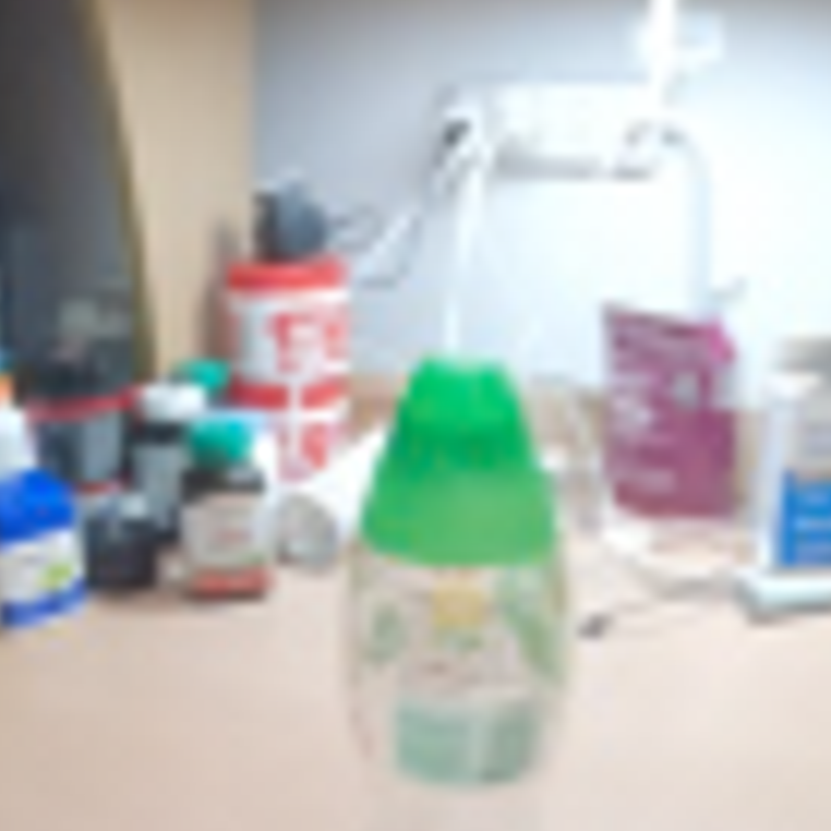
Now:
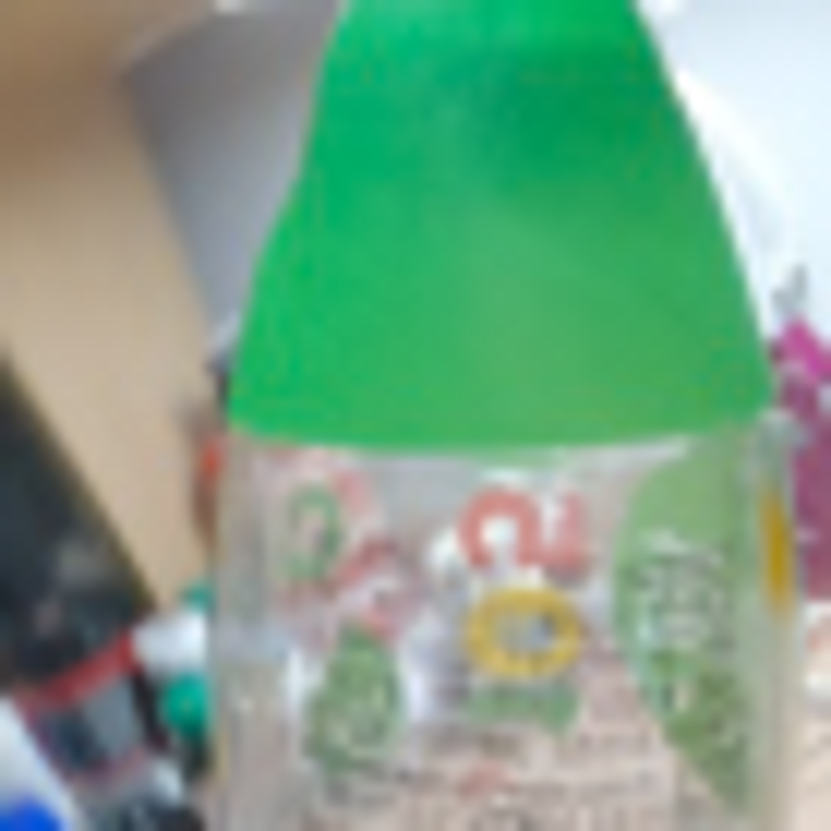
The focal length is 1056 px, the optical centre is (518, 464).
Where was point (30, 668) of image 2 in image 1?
[44, 385]
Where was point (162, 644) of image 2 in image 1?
[158, 401]
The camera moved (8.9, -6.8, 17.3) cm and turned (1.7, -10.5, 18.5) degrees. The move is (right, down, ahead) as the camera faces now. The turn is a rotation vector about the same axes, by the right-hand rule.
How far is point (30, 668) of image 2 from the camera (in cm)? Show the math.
In image 1: (44, 385)
Lens distortion: too large to triangulate
Depth by eye ~ 57.3 cm
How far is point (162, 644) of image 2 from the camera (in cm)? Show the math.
In image 1: (158, 401)
Lens distortion: too large to triangulate
Depth by eye ~ 58.7 cm
